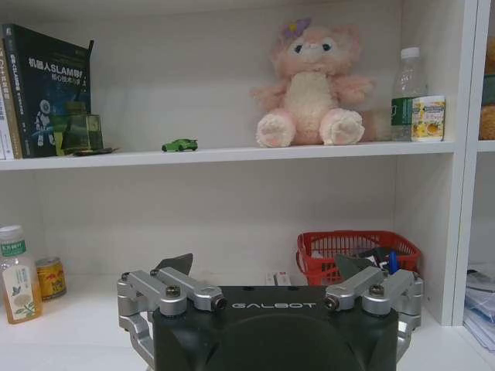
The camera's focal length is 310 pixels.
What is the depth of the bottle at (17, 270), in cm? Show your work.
Actual size ≈ 20.4 cm
Edge pixels: (8, 226), (27, 320)
Size in the image = sqrt((27 - 8)^2 + (320 - 226)^2) = 96 px
Distance = focal length * actual size / size in the image = 310 * 20.4 / 96 = 65.9 cm
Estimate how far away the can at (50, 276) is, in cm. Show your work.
Actual size ≈ 9.7 cm
Edge pixels: (47, 257), (55, 297)
Size in the image = sqrt((55 - 47)^2 + (297 - 257)^2) = 41 px
Distance = focal length * actual size / size in the image = 310 * 9.7 / 41 = 73.3 cm
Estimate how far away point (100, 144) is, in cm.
69.8
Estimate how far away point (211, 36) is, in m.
0.73
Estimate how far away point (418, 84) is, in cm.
58.9
